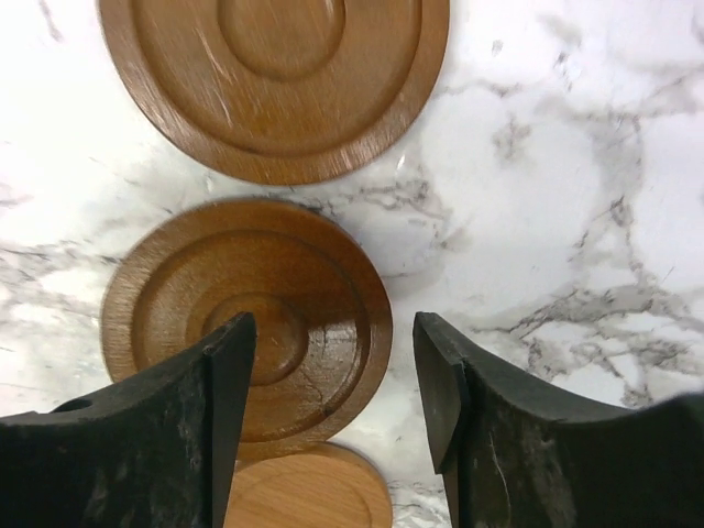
Are my fingertips within 0.1 metres of the brown wooden coaster at (279,92)? Return a boolean.

true

How far is the lighter brown coaster at (326,486) from me, looking through this camera, in meters? Number only.

0.20

